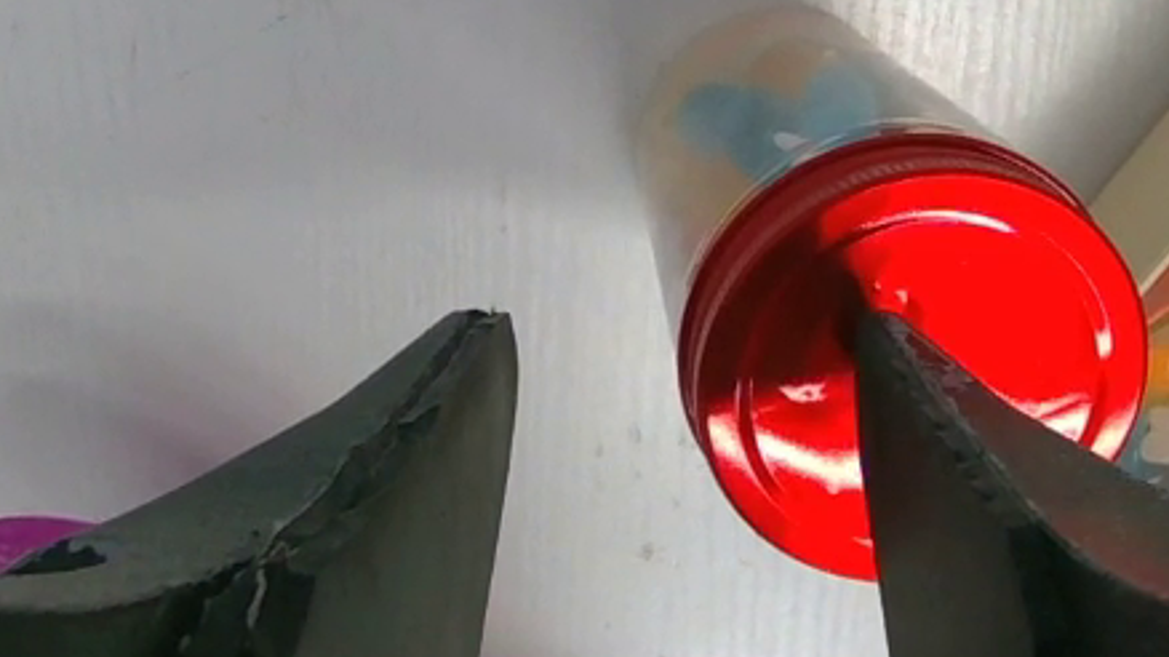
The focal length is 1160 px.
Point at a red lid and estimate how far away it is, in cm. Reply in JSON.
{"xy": [924, 223], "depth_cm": 15.1}
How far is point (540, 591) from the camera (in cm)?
30.5
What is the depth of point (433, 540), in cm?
10.8
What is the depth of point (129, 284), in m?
0.268
